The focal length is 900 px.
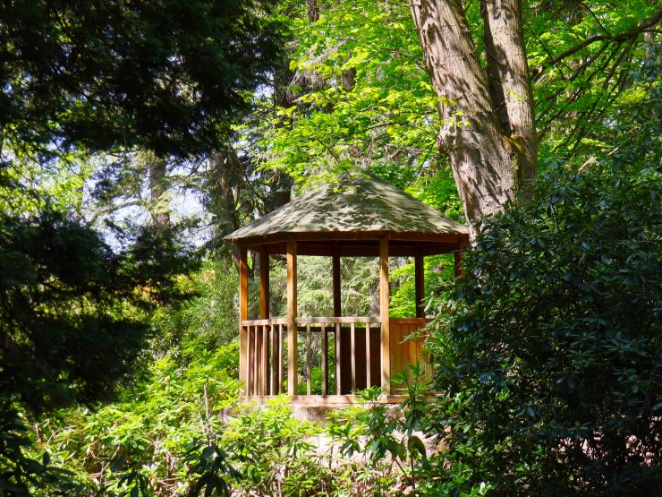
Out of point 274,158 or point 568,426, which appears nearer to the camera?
point 568,426

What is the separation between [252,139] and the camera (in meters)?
16.7

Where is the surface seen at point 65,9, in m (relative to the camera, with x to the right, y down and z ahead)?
(-1.38, -1.25, 4.81)

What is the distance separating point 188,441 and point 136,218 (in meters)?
3.17

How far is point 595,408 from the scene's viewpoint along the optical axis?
495 cm

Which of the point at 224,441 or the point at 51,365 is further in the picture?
the point at 224,441

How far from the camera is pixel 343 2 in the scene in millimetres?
12839

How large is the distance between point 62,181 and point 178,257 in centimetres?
706

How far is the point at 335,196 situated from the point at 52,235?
693 cm

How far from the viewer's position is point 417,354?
36.1ft

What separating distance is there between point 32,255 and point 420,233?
6649mm

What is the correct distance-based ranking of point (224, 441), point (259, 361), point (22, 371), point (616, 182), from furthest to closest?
point (259, 361) → point (224, 441) → point (616, 182) → point (22, 371)

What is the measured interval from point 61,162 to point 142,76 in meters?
0.80

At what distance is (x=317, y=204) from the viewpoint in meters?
11.5

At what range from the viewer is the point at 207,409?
971 centimetres

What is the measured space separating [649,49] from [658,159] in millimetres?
949

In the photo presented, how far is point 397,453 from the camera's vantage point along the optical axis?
6.73m

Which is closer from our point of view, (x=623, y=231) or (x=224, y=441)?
(x=623, y=231)

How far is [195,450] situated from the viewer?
453 centimetres

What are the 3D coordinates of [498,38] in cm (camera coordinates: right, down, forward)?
(171, -215, 906)

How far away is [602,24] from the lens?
12351mm

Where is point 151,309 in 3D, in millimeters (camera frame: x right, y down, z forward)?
(-1034, 352, 5302)

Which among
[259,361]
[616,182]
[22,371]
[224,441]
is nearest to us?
[22,371]
